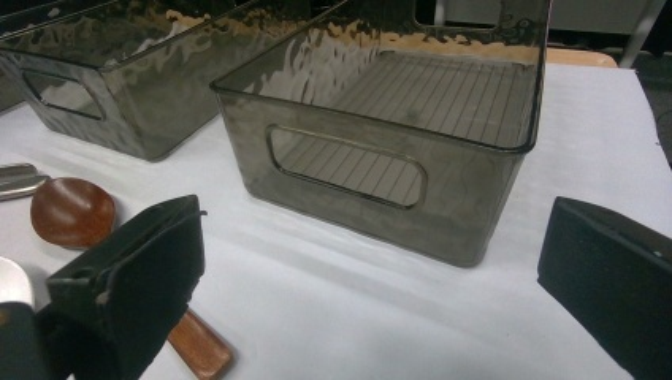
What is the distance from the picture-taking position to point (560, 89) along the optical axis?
0.304 meters

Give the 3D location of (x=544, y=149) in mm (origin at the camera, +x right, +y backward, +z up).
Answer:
(149, -244, 28)

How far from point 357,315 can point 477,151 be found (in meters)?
0.091

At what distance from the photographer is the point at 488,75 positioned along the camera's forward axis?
328 mm

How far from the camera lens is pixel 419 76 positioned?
335 mm

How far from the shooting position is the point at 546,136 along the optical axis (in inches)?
10.00

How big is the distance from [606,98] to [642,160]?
3.40 inches

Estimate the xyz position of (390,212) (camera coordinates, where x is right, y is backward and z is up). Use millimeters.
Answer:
(28, -173, -12)

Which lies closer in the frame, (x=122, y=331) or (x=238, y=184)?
(x=122, y=331)

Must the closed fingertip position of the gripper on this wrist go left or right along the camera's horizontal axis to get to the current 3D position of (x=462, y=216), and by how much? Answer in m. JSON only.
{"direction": "right", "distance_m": 0.048}

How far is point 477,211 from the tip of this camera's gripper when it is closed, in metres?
0.065

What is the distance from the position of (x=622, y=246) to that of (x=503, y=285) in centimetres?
11.2

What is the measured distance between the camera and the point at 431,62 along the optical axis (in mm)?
356

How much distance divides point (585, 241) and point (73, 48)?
0.416m

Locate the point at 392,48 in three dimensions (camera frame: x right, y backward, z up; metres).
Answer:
(0.063, -0.381, 0.156)

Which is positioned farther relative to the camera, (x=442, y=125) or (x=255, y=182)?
(x=442, y=125)

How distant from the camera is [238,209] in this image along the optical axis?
0.719 ft

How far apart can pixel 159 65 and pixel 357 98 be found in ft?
0.522

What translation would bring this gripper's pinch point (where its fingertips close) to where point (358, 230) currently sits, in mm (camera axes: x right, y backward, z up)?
(5, -82, -17)

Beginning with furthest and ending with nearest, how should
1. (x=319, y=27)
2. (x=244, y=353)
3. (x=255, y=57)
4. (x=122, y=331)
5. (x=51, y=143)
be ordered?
(x=51, y=143), (x=319, y=27), (x=255, y=57), (x=244, y=353), (x=122, y=331)

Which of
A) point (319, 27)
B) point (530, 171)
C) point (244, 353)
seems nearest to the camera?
point (244, 353)

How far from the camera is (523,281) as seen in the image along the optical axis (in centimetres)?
16.8

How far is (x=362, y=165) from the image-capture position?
0.239 metres

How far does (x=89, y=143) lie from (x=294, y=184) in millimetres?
212

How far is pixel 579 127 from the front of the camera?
0.853 feet

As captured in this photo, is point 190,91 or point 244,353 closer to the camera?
point 244,353

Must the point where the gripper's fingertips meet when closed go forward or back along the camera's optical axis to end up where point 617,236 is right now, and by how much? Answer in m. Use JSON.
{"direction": "back", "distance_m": 0.047}
